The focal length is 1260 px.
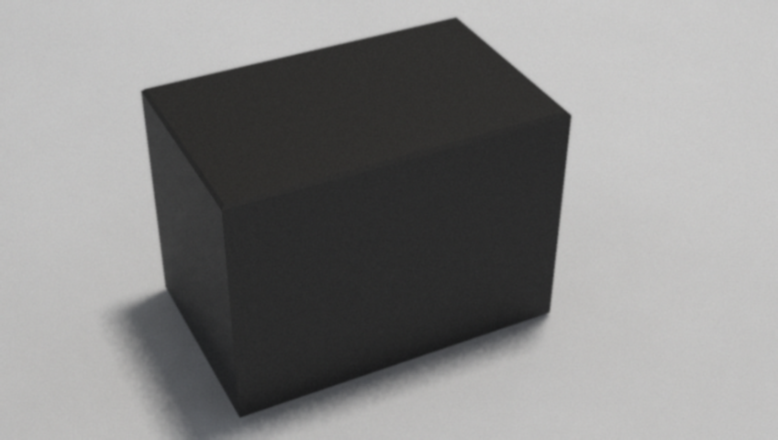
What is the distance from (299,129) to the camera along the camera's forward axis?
257mm

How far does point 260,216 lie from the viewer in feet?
0.790

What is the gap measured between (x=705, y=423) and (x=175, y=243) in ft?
0.399

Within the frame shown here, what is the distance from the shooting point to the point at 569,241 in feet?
1.051

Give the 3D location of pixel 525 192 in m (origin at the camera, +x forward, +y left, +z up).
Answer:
(0.271, -0.029, 0.006)

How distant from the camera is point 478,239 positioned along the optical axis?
0.892ft

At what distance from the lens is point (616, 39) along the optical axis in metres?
0.408

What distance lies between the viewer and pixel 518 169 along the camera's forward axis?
266 millimetres

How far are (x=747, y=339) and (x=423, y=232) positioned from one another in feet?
0.276

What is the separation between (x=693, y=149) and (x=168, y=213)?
15.6cm

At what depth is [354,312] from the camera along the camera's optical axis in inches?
10.49

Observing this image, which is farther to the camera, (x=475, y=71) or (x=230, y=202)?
(x=475, y=71)

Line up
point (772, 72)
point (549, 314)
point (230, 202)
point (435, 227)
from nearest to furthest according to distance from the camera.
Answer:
point (230, 202) < point (435, 227) < point (549, 314) < point (772, 72)

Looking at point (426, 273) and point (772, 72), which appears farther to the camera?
point (772, 72)

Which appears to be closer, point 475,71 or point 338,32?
point 475,71

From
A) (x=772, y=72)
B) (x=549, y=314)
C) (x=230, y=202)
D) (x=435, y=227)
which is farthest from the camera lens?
(x=772, y=72)

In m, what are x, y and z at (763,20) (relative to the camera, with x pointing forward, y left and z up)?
(0.419, -0.125, 0.066)

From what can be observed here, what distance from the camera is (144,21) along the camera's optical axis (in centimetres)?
41.5

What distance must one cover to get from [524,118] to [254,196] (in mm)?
61

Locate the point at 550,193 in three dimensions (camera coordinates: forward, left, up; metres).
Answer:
(0.275, -0.035, 0.006)

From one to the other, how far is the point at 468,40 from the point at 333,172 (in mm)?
61

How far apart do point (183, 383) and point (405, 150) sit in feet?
0.243

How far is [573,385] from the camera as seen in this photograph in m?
0.278
